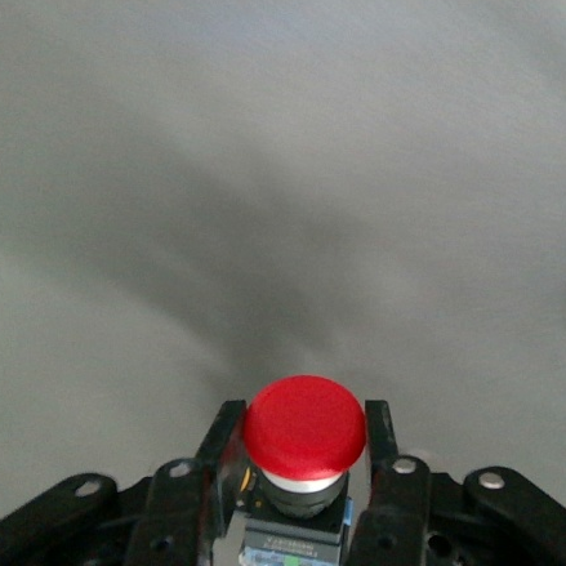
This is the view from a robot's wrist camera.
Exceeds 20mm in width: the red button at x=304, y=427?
Yes.
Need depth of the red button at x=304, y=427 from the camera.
It's roughly 13cm from the lens.
